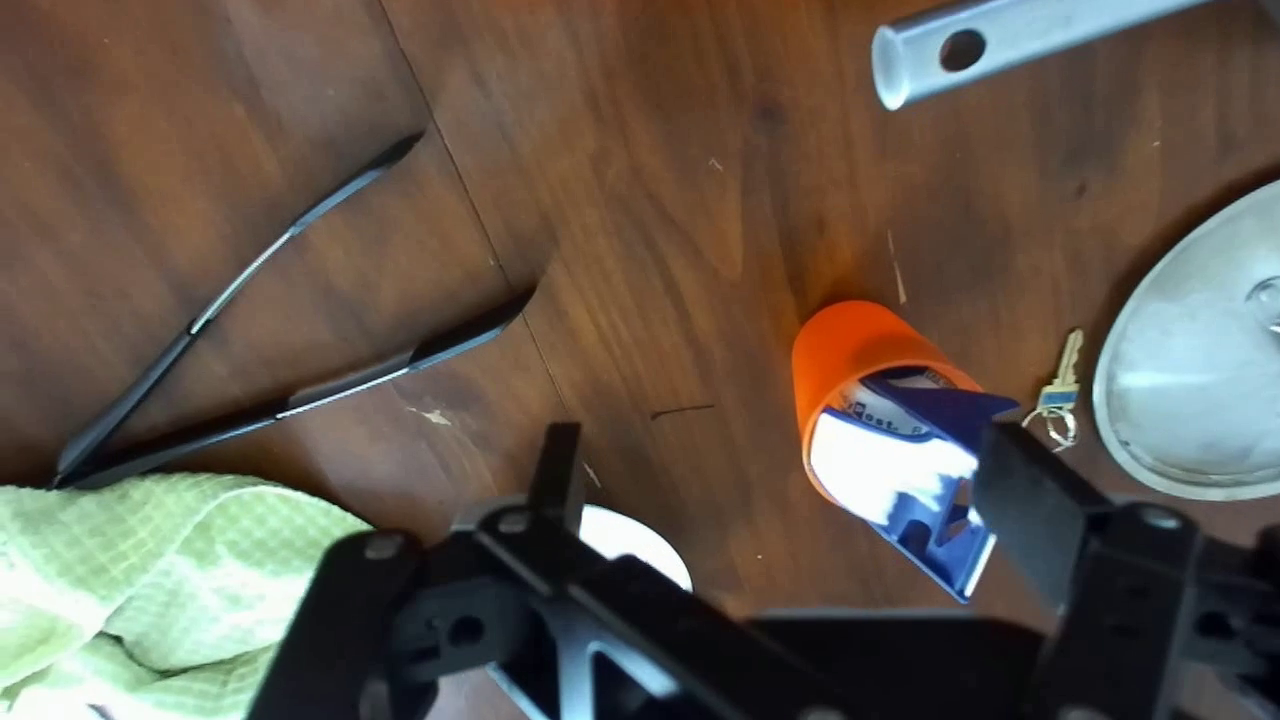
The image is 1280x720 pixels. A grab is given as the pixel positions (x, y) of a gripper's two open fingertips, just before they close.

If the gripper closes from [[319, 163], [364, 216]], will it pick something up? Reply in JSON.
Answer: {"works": true}

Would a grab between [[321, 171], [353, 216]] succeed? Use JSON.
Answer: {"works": true}

